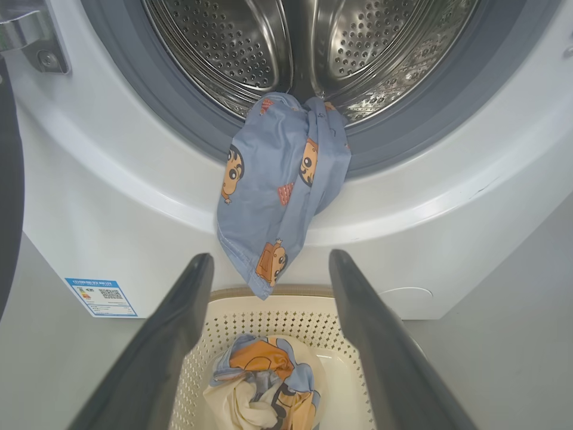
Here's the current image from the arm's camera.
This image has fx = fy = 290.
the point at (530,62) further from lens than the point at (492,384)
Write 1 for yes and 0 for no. 0
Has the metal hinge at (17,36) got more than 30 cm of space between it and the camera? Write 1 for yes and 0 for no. 0
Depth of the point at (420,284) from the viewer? about 41.3 cm
